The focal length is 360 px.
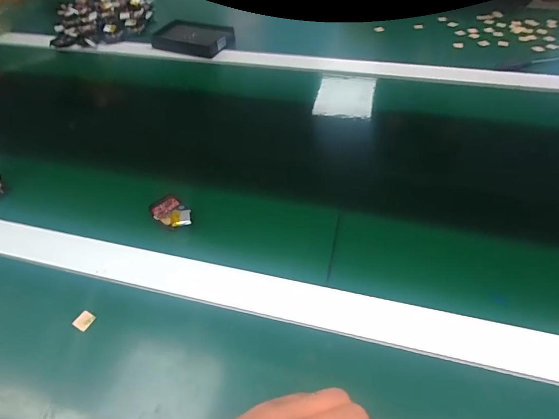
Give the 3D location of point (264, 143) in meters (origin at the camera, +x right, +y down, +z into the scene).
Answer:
(-0.046, -0.197, 1.078)

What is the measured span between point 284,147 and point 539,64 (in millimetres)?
638

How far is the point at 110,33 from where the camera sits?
0.710 meters

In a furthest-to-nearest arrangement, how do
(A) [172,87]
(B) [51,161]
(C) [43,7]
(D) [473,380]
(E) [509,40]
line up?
(B) [51,161]
(C) [43,7]
(A) [172,87]
(E) [509,40]
(D) [473,380]

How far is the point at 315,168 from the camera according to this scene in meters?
1.107

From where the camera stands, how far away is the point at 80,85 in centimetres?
108.3

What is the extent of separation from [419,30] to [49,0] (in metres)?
1.003

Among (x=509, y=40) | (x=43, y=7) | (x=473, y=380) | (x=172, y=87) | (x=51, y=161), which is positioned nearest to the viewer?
(x=473, y=380)

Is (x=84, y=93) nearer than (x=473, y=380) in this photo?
No

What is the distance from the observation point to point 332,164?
107.4 cm

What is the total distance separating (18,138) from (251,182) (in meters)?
0.650

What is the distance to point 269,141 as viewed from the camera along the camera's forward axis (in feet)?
3.523

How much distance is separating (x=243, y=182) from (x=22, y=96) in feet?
2.037

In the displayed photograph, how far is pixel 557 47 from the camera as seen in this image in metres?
0.629

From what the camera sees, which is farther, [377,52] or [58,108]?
[58,108]

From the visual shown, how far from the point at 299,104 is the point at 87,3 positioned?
1.854 feet

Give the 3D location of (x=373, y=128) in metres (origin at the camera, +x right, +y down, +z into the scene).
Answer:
(0.248, -0.212, 0.945)

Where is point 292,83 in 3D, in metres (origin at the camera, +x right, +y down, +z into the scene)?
(0.036, -0.356, 1.012)

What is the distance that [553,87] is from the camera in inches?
21.52

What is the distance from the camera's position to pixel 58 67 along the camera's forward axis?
97.9 centimetres

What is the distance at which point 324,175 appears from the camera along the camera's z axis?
1113mm

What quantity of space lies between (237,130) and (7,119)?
58.8 centimetres
